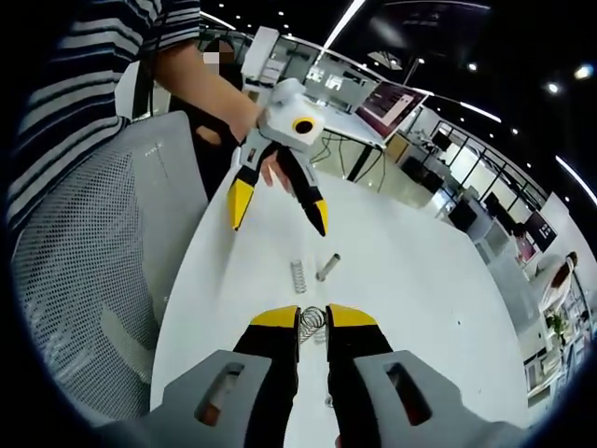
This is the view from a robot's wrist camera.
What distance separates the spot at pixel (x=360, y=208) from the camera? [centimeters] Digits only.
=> 53.1
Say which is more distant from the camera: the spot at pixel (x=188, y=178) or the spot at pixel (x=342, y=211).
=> spot at pixel (x=342, y=211)
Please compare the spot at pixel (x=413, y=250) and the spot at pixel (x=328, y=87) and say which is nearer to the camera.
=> spot at pixel (x=413, y=250)
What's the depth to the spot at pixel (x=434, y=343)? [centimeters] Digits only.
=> 27.1
